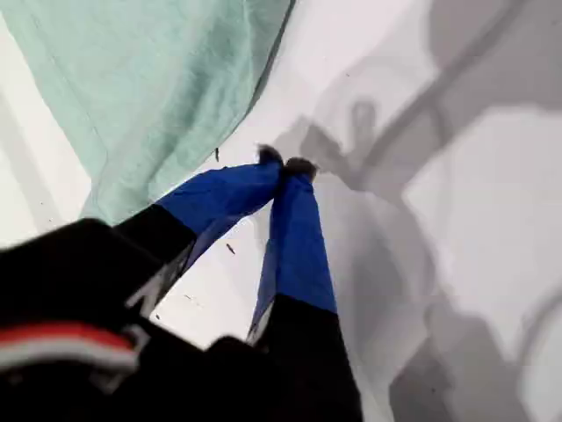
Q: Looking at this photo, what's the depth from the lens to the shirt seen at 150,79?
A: 21.8 centimetres.
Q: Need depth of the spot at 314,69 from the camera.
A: 17.3 centimetres.
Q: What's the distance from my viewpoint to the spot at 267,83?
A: 18.7 centimetres.
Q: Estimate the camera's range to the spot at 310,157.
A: 18.2 centimetres.
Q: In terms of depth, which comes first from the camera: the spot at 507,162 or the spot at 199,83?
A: The spot at 507,162.
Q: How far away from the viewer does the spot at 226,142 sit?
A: 20.5 centimetres.
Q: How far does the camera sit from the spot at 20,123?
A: 30.5 centimetres.
